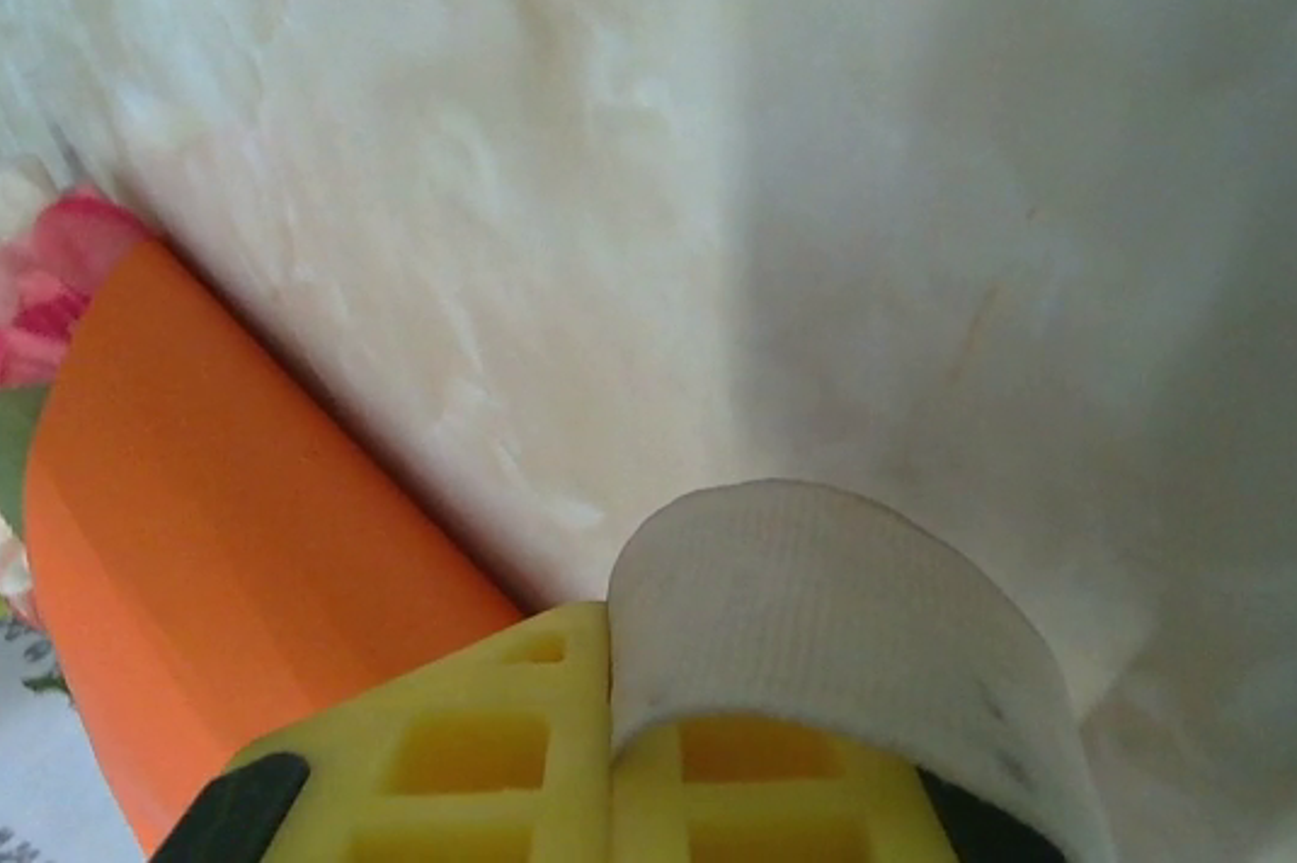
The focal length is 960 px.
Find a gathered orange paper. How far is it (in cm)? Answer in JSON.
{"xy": [236, 573], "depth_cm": 18.2}
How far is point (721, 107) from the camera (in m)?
0.085
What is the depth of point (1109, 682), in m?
0.090
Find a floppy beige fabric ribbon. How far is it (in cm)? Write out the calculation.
Position in the image: (774, 597)
Edges: (608, 592), (1068, 702)
Span in pixels = √((1068 − 608)² + (702 − 592)²) = 473 px
Physical span ≈ 4.0 cm
Depth = focal length × physical span / span in pixels = 960 × 4.0 / 473 = 8.1 cm
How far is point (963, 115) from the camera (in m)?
0.069
